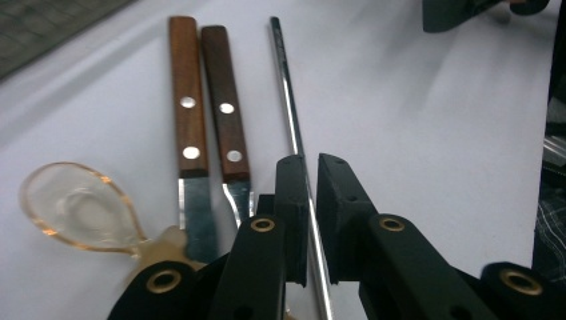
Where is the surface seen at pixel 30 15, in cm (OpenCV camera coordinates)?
(-11.7, -6.7, 13.4)

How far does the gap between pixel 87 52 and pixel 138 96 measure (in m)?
0.041

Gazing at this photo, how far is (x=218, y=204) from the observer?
0.420ft

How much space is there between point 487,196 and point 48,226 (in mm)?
213

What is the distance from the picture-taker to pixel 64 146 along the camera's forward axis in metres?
0.133

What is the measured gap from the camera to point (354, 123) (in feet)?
0.548

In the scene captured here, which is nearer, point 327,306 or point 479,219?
point 327,306

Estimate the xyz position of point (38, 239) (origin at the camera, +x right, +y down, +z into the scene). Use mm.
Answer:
(-98, 32, 114)

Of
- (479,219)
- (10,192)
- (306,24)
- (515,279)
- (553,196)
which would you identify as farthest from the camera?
(553,196)

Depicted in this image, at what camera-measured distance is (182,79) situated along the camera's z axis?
0.146 m

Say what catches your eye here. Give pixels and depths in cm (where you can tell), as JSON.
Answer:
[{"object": "wooden-handled fork", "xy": [222, 100], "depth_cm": 14.5}, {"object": "wooden-handled knife", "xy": [187, 94], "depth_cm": 14.3}, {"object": "clear amber-tinted plastic spoon", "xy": [72, 206]}, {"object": "thin metal rod", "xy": [287, 87], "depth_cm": 16.9}]

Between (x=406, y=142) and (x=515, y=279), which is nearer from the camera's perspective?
(x=515, y=279)

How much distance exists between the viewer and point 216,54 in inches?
6.24

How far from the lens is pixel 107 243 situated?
0.117 metres

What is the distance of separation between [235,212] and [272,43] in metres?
0.114

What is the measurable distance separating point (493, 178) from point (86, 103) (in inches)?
8.84

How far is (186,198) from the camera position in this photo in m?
0.126

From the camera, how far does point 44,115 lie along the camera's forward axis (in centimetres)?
13.8
